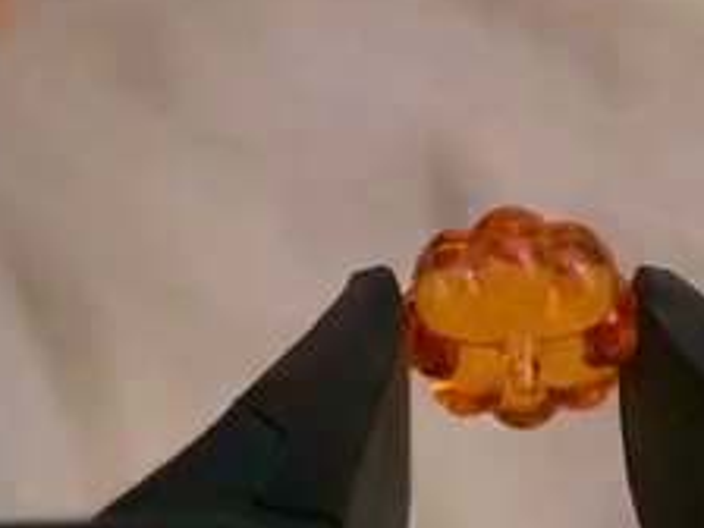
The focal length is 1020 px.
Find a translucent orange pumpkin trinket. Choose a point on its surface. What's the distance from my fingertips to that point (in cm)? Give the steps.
Where the fingertips would meet: pixel (536, 314), depth ~ 10.9 cm
Translucent orange pumpkin trinket: pixel (520, 300), depth ~ 9.6 cm
Ahead = object depth - fingertip depth = 9.6 - 10.9 = -1.3 cm
Right of the fingertips ~ -0.3 cm
Down from the fingertips ~ -0.4 cm
Total distance = sqrt(ahead**2 + right**2 + down**2) = sqrt((-1.3)**2 + (-0.3)**2 + (-0.4)**2) = 1.4 cm
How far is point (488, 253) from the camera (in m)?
0.097
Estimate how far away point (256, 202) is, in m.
0.380
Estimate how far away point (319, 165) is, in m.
0.370
